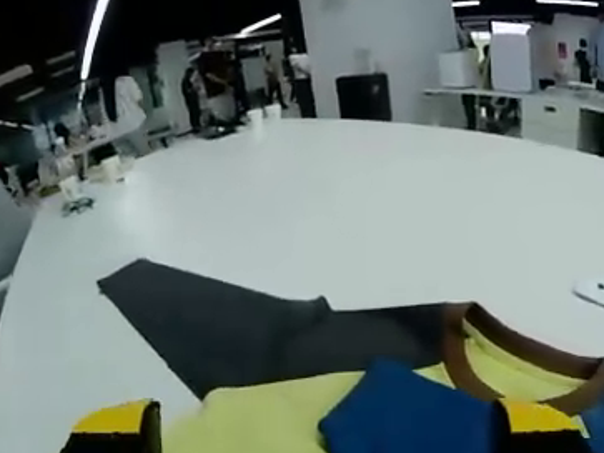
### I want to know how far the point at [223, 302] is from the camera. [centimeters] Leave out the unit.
36.4

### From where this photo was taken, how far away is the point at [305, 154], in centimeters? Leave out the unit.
89.7

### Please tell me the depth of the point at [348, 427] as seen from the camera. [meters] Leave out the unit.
0.199

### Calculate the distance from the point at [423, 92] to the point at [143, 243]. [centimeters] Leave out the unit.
273.5

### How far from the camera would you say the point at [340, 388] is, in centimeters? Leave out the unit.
23.3

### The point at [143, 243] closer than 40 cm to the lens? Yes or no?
No.

